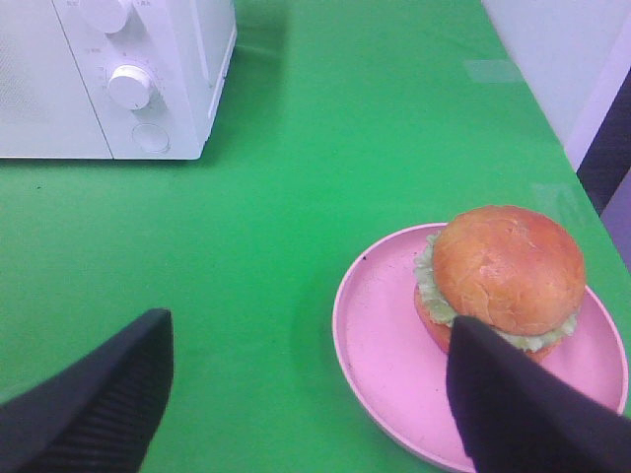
Q1. Check whether the width of the round button at <150, 135> is under 60 mm. (yes/no)
A1. yes

Q2. Would you say the burger at <505, 266> or the pink plate at <392, 365> is farther from the camera?
A2. the pink plate

Q3. From the camera, how far is the round button at <150, 135>? Use mm.
A3. 495 mm

